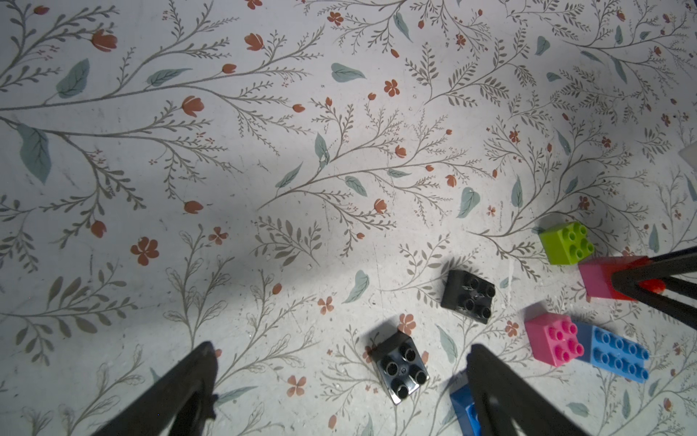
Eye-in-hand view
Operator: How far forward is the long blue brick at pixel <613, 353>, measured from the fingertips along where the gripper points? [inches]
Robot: 3.3 inches forward.
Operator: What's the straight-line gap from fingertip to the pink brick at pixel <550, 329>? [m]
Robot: Estimated at 0.213 meters.
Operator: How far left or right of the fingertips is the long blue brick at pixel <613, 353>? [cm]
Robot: Looks like 24.3 centimeters to the right.
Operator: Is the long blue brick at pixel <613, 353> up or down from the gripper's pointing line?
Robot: It's down in the gripper's frame.
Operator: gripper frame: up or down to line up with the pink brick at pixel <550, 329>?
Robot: You'd move down.
